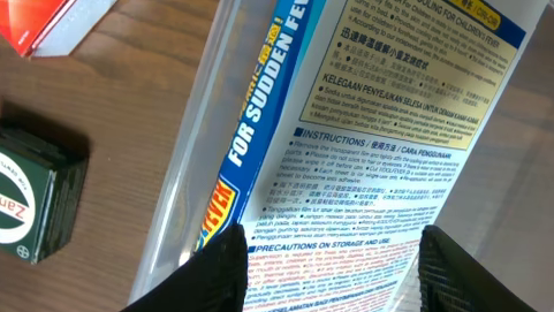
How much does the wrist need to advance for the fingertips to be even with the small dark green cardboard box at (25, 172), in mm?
97 millimeters
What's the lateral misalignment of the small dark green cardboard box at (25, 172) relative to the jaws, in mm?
left 166 millimeters
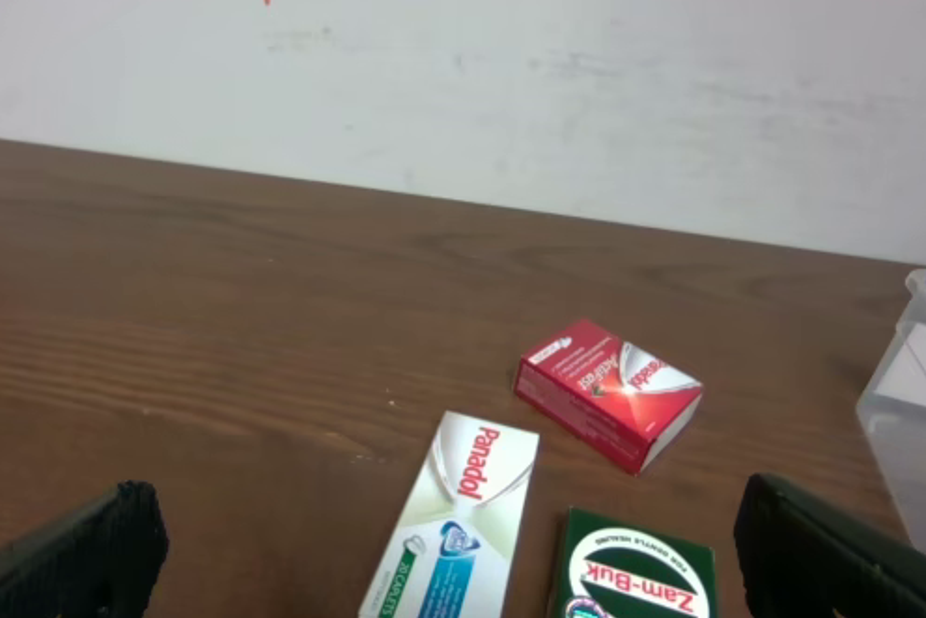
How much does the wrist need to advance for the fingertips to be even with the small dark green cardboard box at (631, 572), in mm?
103 millimeters
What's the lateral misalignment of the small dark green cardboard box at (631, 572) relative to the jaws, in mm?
right 82 millimeters
